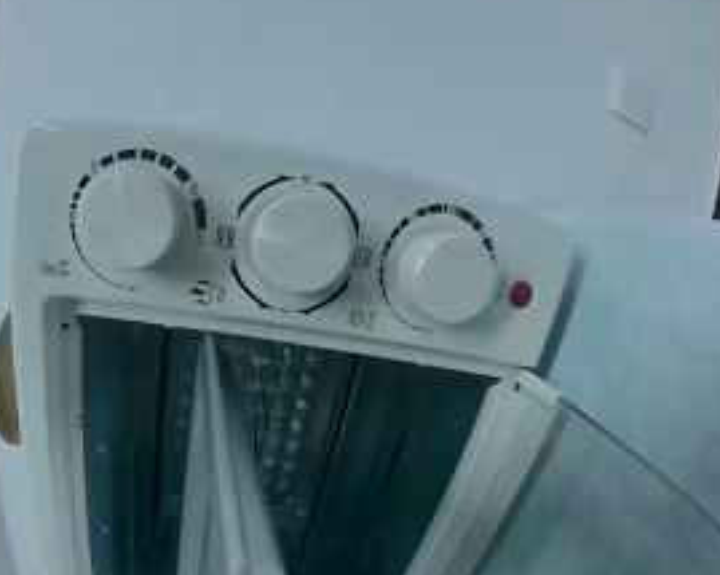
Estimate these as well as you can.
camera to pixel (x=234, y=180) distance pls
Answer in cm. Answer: 13.6 centimeters.
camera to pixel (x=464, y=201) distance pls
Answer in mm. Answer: 160 millimeters.
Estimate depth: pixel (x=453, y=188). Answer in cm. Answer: 15.8 centimeters.
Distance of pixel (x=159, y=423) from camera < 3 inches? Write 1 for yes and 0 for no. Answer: 0
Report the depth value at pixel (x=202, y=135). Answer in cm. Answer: 13.2 centimeters.
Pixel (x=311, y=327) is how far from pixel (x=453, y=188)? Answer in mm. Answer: 75 millimeters.
